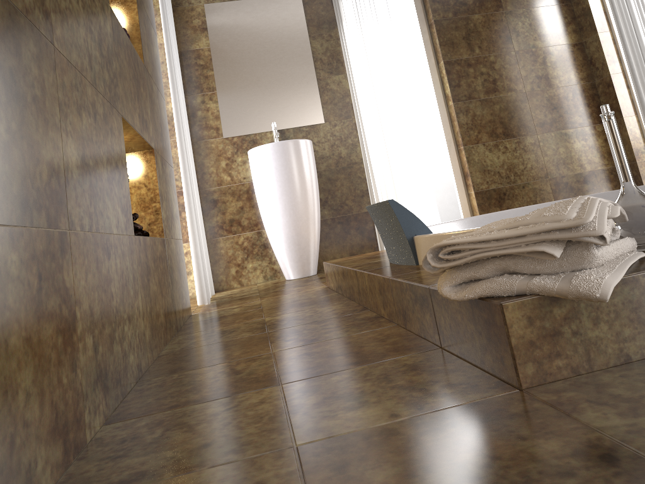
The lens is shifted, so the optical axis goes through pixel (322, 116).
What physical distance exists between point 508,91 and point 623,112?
89 centimetres

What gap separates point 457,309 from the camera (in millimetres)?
996

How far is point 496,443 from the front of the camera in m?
0.63

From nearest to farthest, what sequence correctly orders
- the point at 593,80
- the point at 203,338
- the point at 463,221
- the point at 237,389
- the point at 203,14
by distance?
the point at 237,389
the point at 203,338
the point at 463,221
the point at 203,14
the point at 593,80

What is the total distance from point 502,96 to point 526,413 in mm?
3930

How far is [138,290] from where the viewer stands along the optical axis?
149 centimetres

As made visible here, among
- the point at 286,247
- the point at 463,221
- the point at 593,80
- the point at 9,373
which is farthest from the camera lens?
the point at 593,80

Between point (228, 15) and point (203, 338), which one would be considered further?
point (228, 15)

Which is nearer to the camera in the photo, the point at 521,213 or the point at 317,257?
the point at 521,213

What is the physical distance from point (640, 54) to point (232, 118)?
3.03 metres

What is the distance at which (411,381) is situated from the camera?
0.93 meters

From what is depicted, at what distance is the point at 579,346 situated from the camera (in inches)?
32.3

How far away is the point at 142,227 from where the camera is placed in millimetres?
1840

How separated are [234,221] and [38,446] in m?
3.21

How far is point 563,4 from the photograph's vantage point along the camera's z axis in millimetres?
4682

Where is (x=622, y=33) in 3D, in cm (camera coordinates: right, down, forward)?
(226, -63, 411)

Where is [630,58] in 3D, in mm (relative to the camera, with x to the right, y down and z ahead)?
(2298, -436, 4066)

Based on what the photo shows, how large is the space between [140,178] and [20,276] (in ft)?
4.72

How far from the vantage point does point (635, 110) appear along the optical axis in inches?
170

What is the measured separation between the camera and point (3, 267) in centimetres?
70

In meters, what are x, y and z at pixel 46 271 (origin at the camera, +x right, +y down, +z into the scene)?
(-0.43, 0.24, 0.84)

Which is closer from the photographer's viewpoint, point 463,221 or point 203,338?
point 203,338

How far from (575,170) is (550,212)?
3858 millimetres
